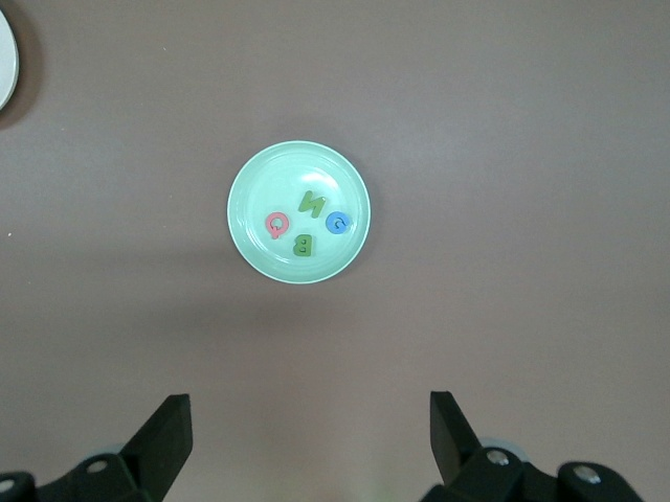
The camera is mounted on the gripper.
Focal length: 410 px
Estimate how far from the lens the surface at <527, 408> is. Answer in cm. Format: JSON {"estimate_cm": 63.2}
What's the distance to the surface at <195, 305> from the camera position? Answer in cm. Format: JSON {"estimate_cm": 60.7}
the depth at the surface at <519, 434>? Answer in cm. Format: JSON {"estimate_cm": 63.9}
